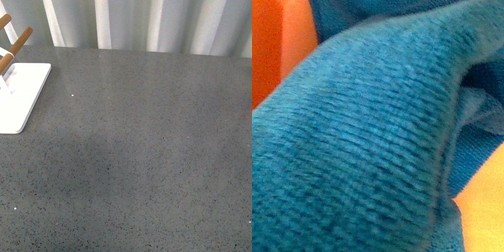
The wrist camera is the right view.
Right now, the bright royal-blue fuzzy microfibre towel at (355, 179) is 37 mm from the gripper tips.
